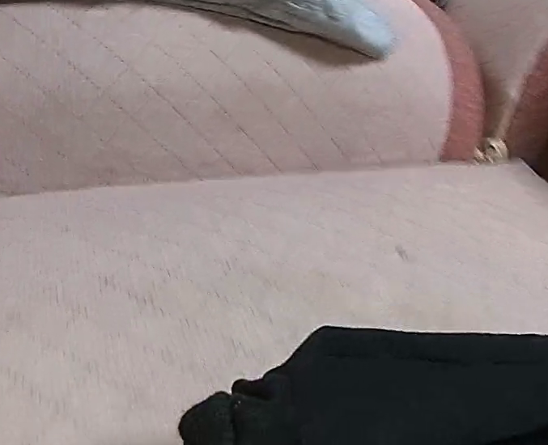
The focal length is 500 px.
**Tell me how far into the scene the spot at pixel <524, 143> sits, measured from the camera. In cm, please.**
Approx. 71.1 cm

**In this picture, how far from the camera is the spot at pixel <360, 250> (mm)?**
Approx. 418 mm

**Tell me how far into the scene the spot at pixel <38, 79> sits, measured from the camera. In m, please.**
Approx. 0.415 m

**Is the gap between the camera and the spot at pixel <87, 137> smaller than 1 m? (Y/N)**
Y

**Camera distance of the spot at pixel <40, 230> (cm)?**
Approx. 37.9 cm

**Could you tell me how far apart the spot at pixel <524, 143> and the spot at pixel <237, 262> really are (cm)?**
Approx. 56.3 cm

